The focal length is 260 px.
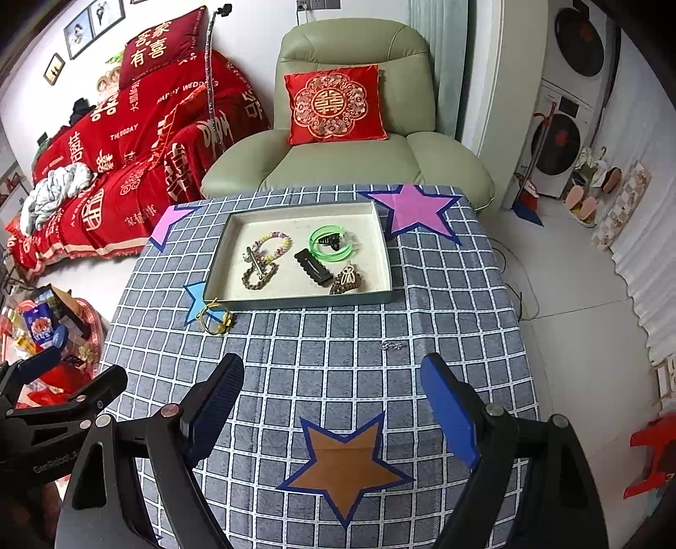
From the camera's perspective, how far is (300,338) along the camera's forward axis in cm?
36.5

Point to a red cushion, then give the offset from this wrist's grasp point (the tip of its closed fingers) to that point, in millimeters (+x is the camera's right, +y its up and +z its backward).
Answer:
[336,104], offset (20, 781, -728)

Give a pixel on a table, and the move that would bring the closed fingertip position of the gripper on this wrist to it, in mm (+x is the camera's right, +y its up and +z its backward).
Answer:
[444,330], offset (165, -25, -225)

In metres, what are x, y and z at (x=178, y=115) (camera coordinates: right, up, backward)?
(-0.629, 0.715, -0.754)

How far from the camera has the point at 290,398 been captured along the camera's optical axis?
316mm

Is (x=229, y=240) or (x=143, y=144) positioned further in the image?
(x=143, y=144)

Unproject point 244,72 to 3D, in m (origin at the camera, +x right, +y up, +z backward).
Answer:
(-0.554, 1.375, -1.158)

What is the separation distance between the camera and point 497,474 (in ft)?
0.16

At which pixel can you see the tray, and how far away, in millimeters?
(382, 296), 369 millimeters

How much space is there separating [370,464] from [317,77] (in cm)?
125.2

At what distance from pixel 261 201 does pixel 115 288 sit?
132.0cm

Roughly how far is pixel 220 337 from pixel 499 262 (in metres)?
1.27

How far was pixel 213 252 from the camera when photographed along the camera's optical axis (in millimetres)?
475

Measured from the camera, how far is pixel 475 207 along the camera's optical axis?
65.1 centimetres

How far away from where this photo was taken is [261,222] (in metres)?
0.51

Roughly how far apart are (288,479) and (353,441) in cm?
9.7

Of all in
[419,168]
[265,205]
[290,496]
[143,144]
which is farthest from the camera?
[143,144]

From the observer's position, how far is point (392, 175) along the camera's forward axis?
721mm

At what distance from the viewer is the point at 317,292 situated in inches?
15.87

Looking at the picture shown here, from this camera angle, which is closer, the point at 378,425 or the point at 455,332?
the point at 378,425

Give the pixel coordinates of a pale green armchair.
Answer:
[351,55]
